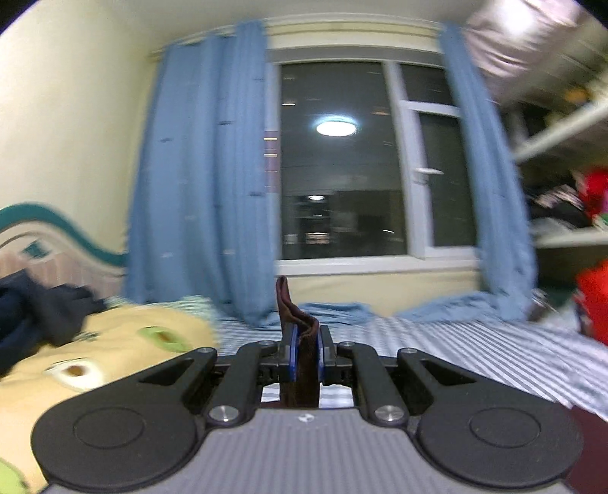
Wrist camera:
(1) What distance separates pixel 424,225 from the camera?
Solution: ~1.52 m.
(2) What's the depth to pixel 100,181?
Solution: ~1.22 m.
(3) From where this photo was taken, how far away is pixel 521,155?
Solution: ~1.16 m.
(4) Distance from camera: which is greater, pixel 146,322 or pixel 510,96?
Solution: Pixel 510,96.
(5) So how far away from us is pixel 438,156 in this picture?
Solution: ~1.53 m.
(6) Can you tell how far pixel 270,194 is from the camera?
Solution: ~1.43 m.
